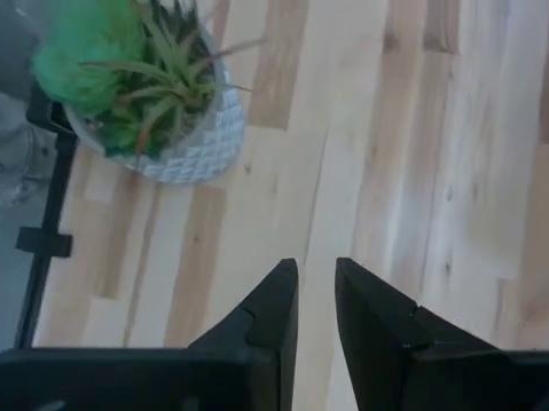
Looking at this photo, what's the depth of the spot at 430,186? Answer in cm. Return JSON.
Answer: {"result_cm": 38.9}
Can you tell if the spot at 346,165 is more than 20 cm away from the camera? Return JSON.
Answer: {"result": true}
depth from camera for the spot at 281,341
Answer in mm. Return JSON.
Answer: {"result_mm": 62}
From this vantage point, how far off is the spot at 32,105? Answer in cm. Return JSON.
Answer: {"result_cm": 37.4}
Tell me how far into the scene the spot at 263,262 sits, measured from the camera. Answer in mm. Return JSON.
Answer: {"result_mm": 392}
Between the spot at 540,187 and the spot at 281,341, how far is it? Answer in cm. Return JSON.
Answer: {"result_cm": 42.6}
